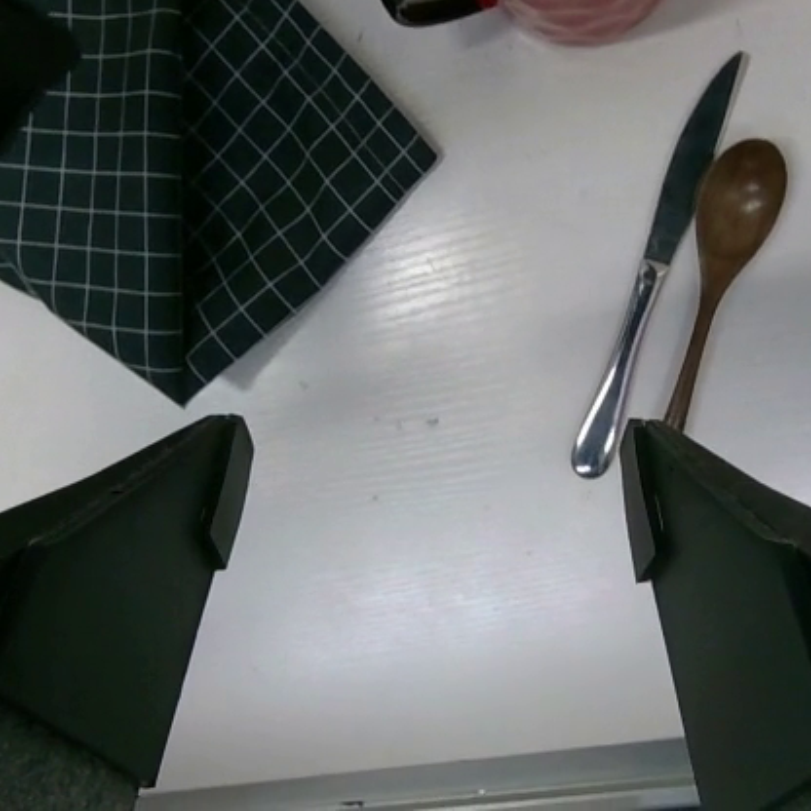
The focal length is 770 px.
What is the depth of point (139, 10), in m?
0.326
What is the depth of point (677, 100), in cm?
31.5
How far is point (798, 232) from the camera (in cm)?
31.2
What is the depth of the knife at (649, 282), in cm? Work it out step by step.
True size ≈ 18.1 cm
Edges: (584, 477), (722, 69)
Size in the image = √((722 − 584)² + (477 − 69)²) = 431 px
Depth = focal length × true size / size in the image = 770 × 18.1 / 431 = 32.3 cm
